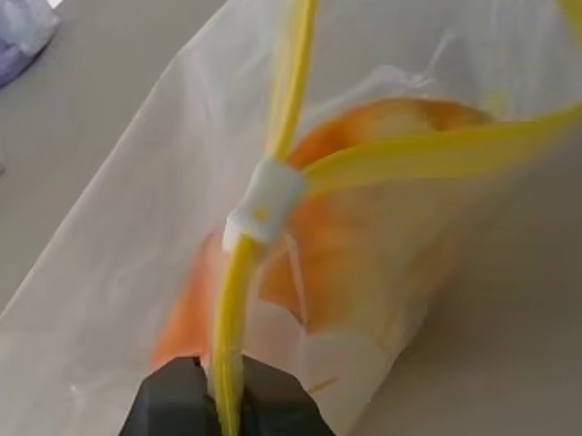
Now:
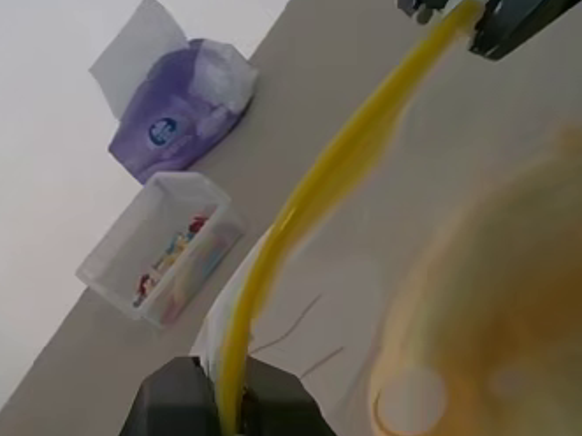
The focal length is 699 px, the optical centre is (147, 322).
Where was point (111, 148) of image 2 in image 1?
out of view
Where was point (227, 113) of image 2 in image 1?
[19, 54]
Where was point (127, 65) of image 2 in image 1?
out of view
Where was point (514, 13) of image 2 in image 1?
moved
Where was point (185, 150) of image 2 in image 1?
out of view
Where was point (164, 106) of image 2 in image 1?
out of view
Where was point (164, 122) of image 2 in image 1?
out of view
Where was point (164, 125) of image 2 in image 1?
out of view
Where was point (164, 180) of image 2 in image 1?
out of view
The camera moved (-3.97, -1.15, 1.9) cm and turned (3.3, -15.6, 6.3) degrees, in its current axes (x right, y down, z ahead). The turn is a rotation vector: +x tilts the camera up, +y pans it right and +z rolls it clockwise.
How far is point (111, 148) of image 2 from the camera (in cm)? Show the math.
Match in image 1: out of view, so can't triangulate
Estimated depth ~ 73.7 cm
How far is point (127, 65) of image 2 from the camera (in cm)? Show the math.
Match in image 1: out of view, so can't triangulate
Estimated depth ~ 70.7 cm
